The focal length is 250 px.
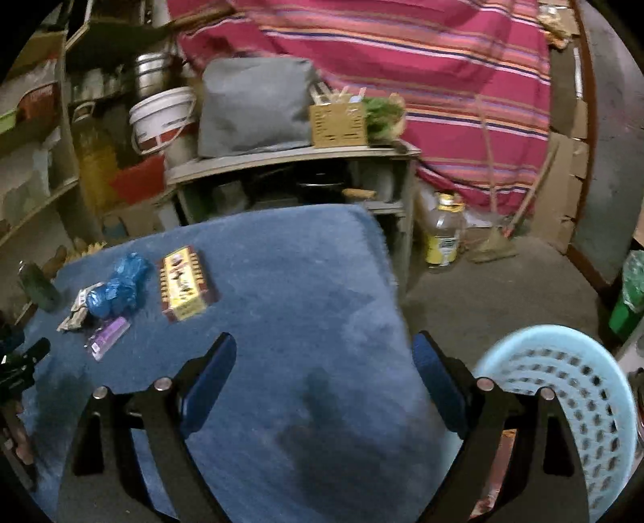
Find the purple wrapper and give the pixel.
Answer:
[106, 336]

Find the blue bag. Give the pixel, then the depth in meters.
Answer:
(119,289), 0.229 meters

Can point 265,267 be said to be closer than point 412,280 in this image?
Yes

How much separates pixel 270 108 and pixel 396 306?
66.6 centimetres

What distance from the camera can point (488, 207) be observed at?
1.064 meters

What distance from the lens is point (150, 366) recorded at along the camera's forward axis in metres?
0.184

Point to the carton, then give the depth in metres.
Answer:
(184, 284), 0.250 metres

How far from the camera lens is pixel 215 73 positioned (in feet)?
1.926

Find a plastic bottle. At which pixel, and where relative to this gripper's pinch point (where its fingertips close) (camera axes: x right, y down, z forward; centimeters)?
[443,233], offset (49.3, -16.4, 79.8)

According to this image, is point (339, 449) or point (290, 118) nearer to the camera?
point (339, 449)

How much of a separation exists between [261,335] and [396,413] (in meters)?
0.129

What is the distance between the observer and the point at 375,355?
0.180 meters

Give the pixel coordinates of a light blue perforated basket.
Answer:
(571,406)

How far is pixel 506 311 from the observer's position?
77.4cm

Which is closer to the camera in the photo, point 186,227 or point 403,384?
point 403,384

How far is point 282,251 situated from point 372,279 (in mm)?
117

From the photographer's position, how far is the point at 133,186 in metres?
0.616

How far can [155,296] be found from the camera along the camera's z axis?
0.266m

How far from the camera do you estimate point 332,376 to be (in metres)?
0.168

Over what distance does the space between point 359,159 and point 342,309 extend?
679mm

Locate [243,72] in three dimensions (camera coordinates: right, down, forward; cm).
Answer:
(-24.8, -59.7, 57.1)

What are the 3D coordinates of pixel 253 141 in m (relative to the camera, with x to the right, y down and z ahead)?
(-0.220, -0.393, 0.700)
